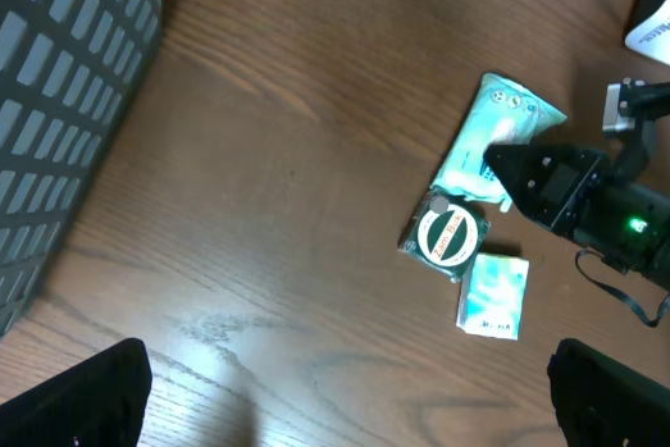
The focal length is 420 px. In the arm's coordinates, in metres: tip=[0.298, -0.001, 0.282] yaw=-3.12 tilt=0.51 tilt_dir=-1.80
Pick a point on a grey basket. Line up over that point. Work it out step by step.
Grey basket: pixel (45, 49)
Where the gripper would land: (299, 265)
Offset right in the picture ≈ -0.139 m
Offset up in the picture ≈ 0.122 m
Picture right, in the arm's axes = (cos(yaw), sin(yaw)) = (cos(-3.12), sin(-3.12)) = (-1.000, -0.022)
Picture up, in the arm's axes = (-sin(yaw), cos(yaw)) = (0.022, -1.000)
Move = offset right · picture right + offset up · picture up = -0.139 · (-1.000, -0.022) + 0.122 · (0.022, -1.000) = (0.142, -0.119) m
Target = tip + move = (0.298, -0.001) + (0.142, -0.119) = (0.440, -0.120) m
Length of the move = √(0.142² + (-0.119)²) = 0.185 m
Lined up already (within 0.02 m)? 0.185 ≥ 0.02, so no
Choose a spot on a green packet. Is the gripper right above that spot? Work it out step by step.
Green packet: pixel (490, 310)
Where the gripper would land: (299, 265)
Offset right in the picture ≈ 0.171 m
Offset up in the picture ≈ -0.039 m
Picture right, in the arm's axes = (cos(yaw), sin(yaw)) = (cos(-3.12), sin(-3.12)) = (-1.000, -0.022)
Picture up, in the arm's axes = (-sin(yaw), cos(yaw)) = (0.022, -1.000)
Move = offset right · picture right + offset up · picture up = 0.171 · (-1.000, -0.022) + (-0.039) · (0.022, -1.000) = (-0.172, 0.035) m
Target = tip + move = (0.298, -0.001) + (-0.172, 0.035) = (0.126, 0.034) m
Length of the move = √((-0.172)² + 0.035²) = 0.176 m
Lined up (within 0.02 m)? 0.176 ≥ 0.02, so no
